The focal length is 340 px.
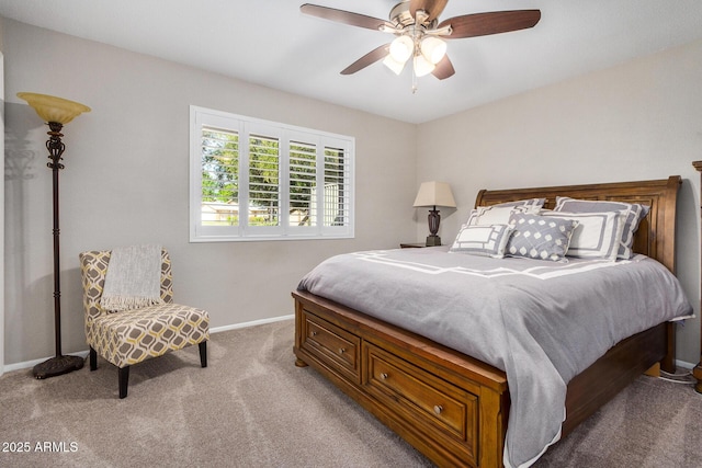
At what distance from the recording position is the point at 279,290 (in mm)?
3715

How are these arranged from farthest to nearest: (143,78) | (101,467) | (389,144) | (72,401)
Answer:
(389,144), (143,78), (72,401), (101,467)

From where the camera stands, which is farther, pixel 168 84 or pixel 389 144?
pixel 389 144

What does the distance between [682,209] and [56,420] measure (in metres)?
4.41

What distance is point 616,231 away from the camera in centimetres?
245

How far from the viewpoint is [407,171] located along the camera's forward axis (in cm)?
478

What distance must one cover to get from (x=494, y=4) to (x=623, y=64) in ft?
5.28

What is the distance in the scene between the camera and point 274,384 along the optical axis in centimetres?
225

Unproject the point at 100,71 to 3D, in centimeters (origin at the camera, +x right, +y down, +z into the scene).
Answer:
(-201, -130, 272)

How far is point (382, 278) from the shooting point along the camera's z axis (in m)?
1.92

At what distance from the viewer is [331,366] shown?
2174mm

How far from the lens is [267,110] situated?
355 centimetres

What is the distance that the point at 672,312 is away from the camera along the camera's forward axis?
7.47 feet

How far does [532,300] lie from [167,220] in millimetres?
2929

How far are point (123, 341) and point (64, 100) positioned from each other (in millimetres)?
1647

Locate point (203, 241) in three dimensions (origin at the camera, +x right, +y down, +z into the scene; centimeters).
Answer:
(-140, 7, 322)

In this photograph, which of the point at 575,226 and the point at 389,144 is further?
the point at 389,144

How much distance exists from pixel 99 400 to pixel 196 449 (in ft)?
2.91

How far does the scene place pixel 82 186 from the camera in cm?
267

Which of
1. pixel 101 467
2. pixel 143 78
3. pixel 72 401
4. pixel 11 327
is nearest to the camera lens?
pixel 101 467

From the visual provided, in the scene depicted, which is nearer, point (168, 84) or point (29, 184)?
point (29, 184)

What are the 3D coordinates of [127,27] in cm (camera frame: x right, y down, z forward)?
(-165, -152, 250)

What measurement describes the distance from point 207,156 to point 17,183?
1.36m
